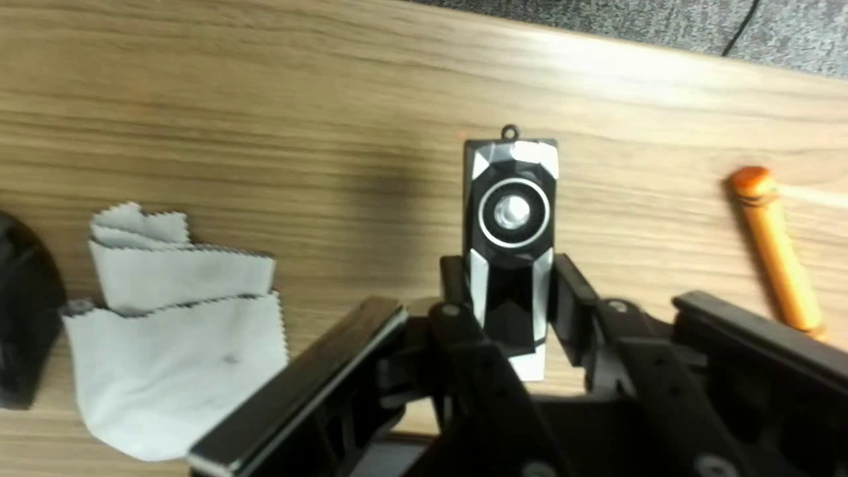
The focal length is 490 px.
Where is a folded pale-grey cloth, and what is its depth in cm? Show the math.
Location: (179, 360)
Endpoints: (69, 342), (281, 312)
Span in the image = √((281 − 69)² + (342 − 312)²) = 214 px
True span ≈ 10.1 cm
Distance from the camera = focal length × true span ÷ span in the image = 490 × 10.1 ÷ 214 = 23.1 cm
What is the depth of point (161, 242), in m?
0.233
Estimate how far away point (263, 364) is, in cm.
25.3
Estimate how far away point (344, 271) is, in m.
0.251
